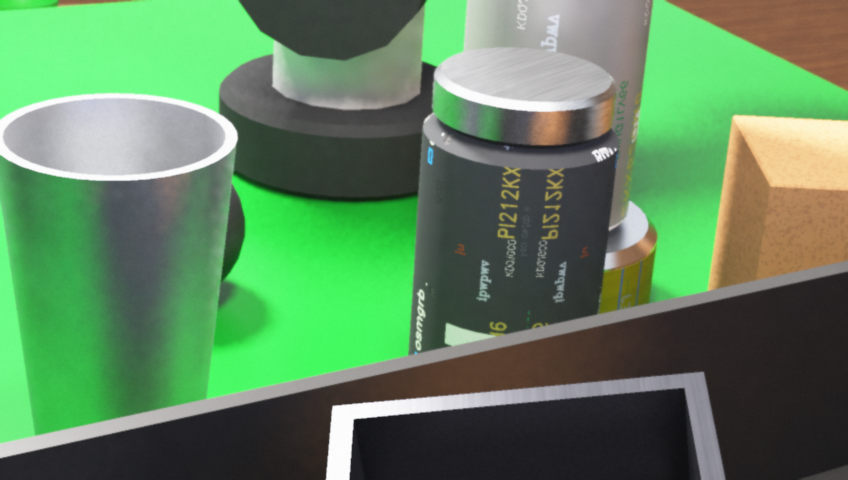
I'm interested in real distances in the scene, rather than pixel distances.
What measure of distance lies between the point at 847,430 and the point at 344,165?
26.1cm

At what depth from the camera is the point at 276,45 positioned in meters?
0.73

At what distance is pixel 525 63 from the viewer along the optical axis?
0.54m

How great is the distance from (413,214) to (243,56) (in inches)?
8.70

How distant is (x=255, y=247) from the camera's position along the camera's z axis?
0.67m

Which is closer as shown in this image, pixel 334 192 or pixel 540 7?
pixel 540 7

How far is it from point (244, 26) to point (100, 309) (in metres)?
0.51

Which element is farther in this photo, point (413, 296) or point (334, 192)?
point (334, 192)

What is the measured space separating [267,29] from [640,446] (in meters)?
0.36

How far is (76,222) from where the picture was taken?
44.4 centimetres

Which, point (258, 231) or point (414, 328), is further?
point (258, 231)

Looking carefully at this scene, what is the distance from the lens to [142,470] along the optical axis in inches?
15.74

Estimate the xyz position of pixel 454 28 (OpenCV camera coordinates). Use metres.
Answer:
(0.018, -0.122, 0.963)

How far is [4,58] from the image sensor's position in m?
0.86

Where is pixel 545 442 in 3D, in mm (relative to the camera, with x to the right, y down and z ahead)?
(29, 48, 392)

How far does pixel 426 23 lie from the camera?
0.97 metres

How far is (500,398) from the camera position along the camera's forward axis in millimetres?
388

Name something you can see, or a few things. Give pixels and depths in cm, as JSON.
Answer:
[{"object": "jar", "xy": [512, 195], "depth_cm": 51.2}]
